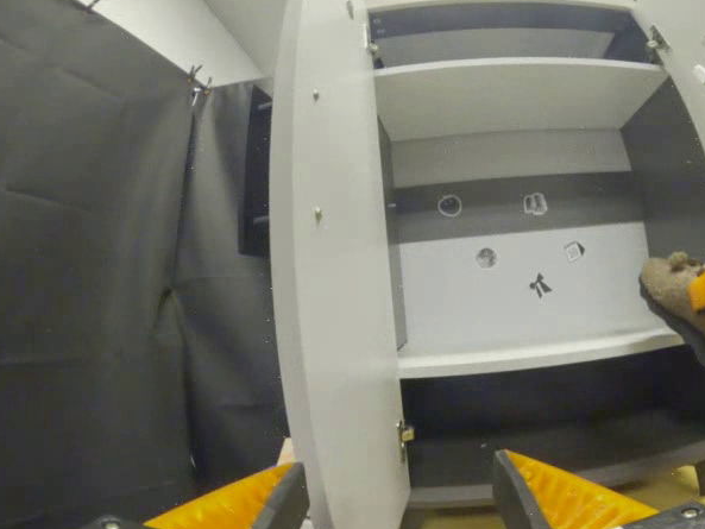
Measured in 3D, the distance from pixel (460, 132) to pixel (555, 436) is 65 centimetres.
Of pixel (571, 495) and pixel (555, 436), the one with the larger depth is pixel (555, 436).
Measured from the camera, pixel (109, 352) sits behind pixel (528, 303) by 13 centimetres.
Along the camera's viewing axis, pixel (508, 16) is 49 centimetres out.
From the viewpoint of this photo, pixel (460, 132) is 69 centimetres away.
